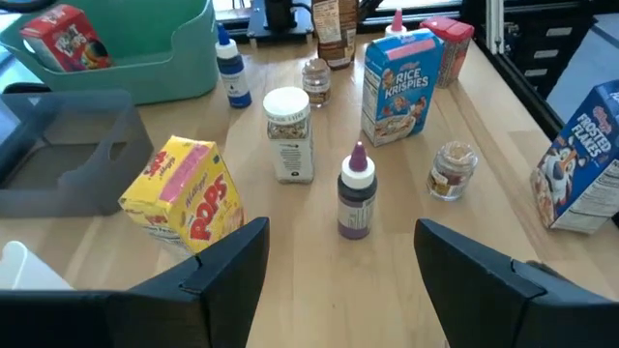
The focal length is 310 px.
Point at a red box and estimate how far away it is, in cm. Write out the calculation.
Pixel: (62, 39)
Edges: (41, 60), (93, 29)
Span in pixels = sqrt((93 - 41)^2 + (60 - 29)^2) = 61 px
Real span ≈ 8.4 cm
Depth = focal length * real span / span in pixels = 310 * 8.4 / 61 = 42.7 cm
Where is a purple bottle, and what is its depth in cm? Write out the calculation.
Pixel: (356, 193)
Edges: (338, 190), (376, 190)
Span in pixels = 376 - 338 = 38 px
Real span ≈ 3.3 cm
Depth = focal length * real span / span in pixels = 310 * 3.3 / 38 = 26.9 cm
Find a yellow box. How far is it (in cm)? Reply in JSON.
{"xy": [183, 197], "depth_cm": 23.0}
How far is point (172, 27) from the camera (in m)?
0.573
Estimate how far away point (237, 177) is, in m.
0.392
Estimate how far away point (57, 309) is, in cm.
3.5
